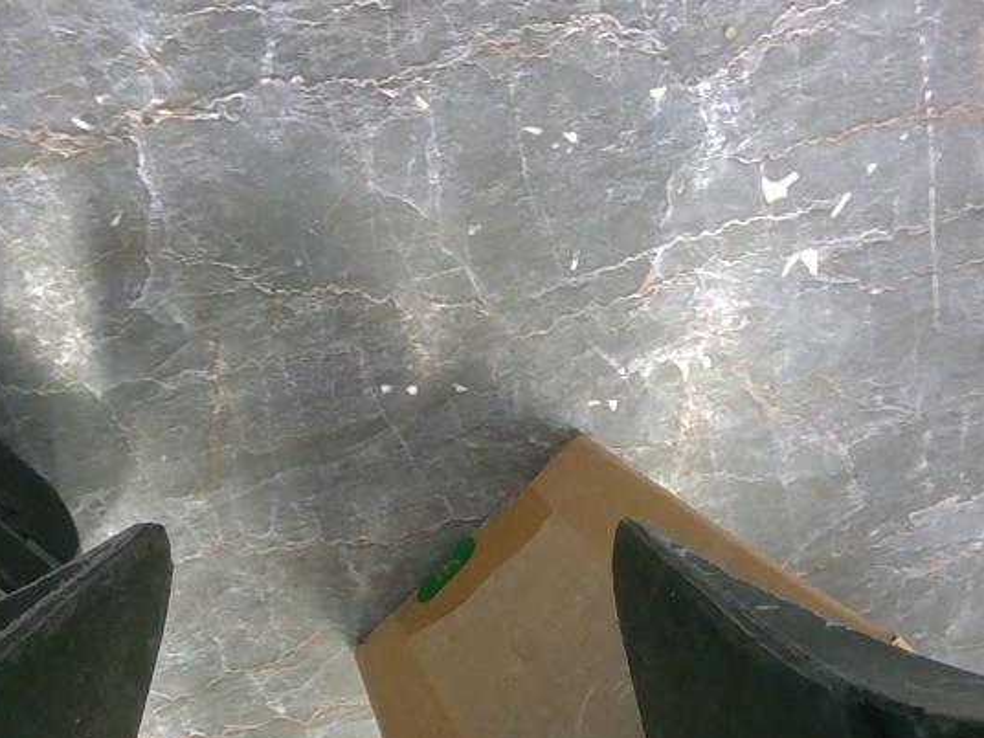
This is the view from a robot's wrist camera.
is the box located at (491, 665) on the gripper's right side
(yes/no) Yes.
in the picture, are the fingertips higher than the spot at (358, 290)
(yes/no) No.
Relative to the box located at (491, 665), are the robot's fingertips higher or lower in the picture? In the picture, the robot's fingertips appear higher than the box located at (491, 665).
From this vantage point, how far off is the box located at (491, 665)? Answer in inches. The camera is 7.3 inches from the box located at (491, 665).
